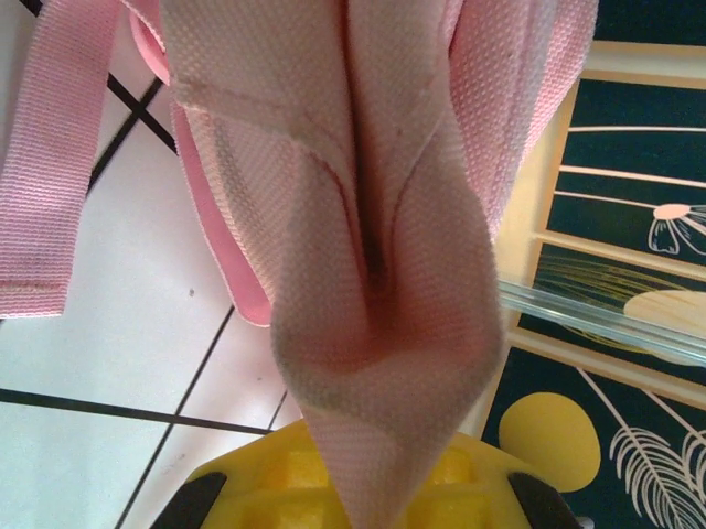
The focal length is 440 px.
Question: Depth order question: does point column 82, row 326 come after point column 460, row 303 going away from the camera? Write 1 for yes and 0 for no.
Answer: 1

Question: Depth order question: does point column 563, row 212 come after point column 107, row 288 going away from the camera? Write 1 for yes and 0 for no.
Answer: 1

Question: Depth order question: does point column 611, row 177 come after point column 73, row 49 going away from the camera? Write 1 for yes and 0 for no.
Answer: 1

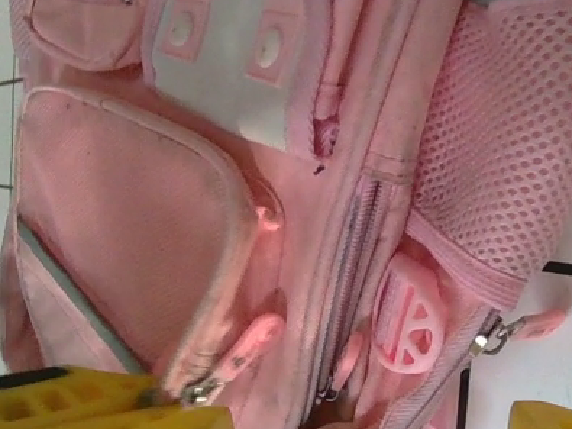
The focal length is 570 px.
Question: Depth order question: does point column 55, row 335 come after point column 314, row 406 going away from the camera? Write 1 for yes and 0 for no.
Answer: 1

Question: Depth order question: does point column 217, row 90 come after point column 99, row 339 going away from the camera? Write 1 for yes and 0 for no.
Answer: 0

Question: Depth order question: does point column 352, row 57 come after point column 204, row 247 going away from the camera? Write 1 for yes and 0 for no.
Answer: 0

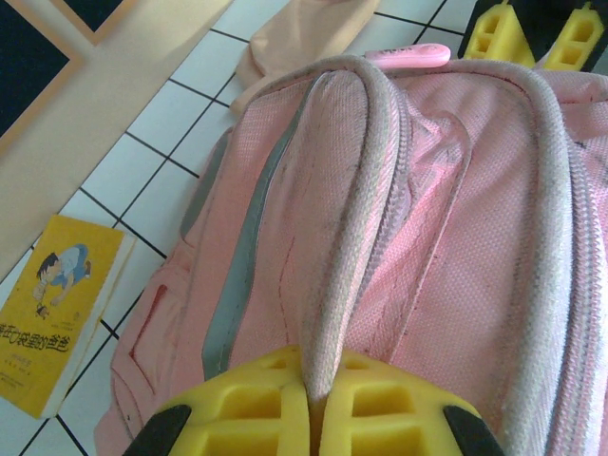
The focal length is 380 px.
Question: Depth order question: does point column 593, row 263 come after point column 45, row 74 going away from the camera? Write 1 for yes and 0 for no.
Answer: 0

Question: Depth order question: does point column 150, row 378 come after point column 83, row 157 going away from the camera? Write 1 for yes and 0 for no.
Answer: 0

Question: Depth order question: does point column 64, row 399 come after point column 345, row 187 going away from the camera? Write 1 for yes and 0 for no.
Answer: 1

